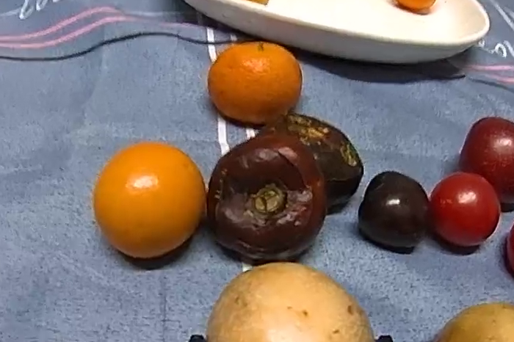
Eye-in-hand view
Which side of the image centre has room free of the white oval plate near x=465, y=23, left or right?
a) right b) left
b
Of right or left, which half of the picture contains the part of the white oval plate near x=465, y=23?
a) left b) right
b
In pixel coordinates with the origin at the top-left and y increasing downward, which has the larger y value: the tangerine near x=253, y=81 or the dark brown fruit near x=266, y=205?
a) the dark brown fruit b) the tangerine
a
